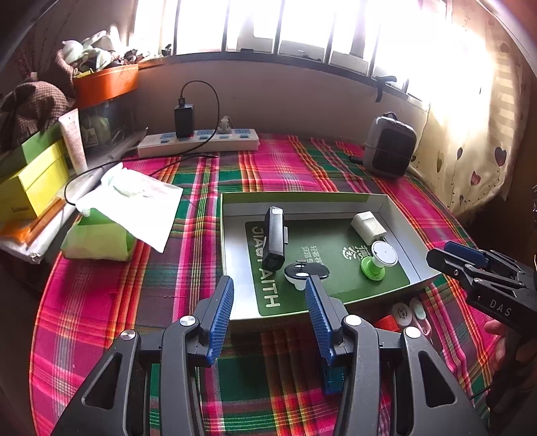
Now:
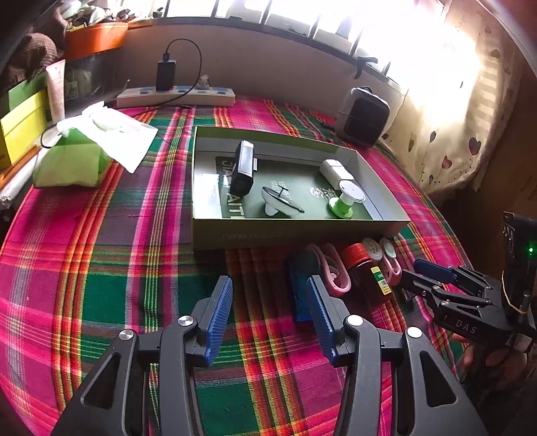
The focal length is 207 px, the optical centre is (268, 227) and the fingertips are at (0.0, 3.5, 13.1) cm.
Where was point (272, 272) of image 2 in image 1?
[305, 350]
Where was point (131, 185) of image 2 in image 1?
[162, 261]
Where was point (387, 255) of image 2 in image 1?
[417, 317]
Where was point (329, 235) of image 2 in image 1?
[360, 307]
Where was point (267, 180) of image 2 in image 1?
[299, 246]
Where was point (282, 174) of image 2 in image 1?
[314, 236]
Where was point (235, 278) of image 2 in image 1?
[270, 358]
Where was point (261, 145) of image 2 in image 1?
[291, 205]
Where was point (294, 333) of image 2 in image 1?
[322, 402]
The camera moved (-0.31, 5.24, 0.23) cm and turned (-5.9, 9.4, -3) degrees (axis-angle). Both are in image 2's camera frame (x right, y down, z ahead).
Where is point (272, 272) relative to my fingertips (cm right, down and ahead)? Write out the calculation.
Match in image 1: (305, 350)
Lens distortion: too large to triangulate
Depth by eye ≈ 16.0 cm
Right of the camera = (x − centre x) × depth / focal length = (272 − 268) × 16.0 / 207 = 0.3 cm
Down from the camera = (y − centre y) × depth / focal length = (272 − 227) × 16.0 / 207 = 3.5 cm
Offset = (right, down, depth) − fingertips = (0.3, 3.5, 16.0) − (0.0, 3.5, 13.1) = (0.3, 0.0, 2.9) cm
Between the fingers? no
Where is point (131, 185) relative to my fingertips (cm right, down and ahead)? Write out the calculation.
Match in image 1: (162, 261)
Lens distortion: too large to triangulate
Depth by eye ≈ 17.5 cm
Right of the camera ≈ -14.0 cm
Down from the camera ≈ -4.3 cm
Offset = (right, down, depth) − fingertips = (-14.0, -4.3, 17.5) − (0.0, 3.5, 13.1) = (-14.0, -7.8, 4.4) cm
Between the fingers? no
